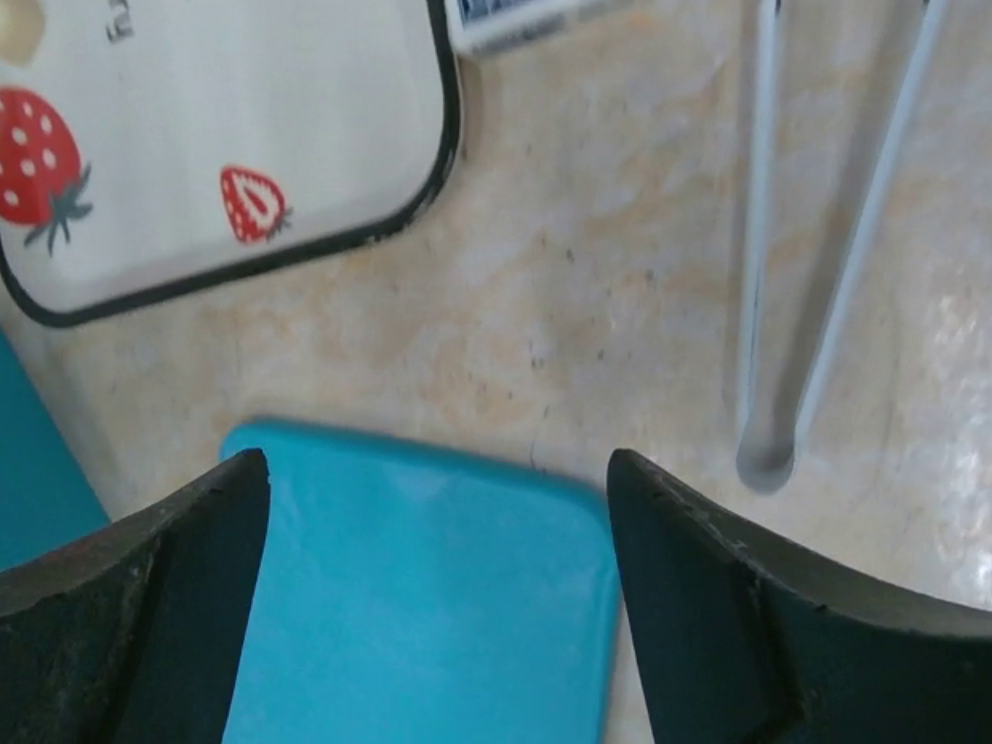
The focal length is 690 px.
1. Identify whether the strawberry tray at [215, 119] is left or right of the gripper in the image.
Left.
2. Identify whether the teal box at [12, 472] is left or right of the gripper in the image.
Left.
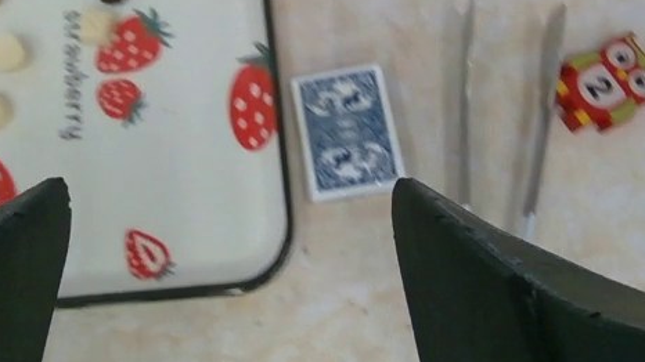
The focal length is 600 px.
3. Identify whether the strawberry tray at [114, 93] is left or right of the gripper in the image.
Left.
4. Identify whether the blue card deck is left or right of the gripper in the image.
Right.
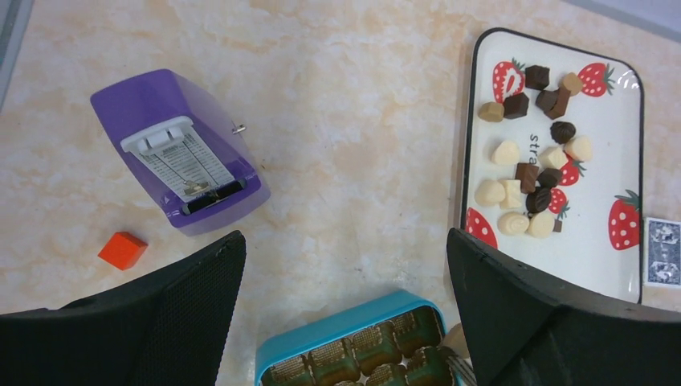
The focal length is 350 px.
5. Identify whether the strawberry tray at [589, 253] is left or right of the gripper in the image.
Right.
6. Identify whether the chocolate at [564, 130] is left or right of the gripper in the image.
Right.
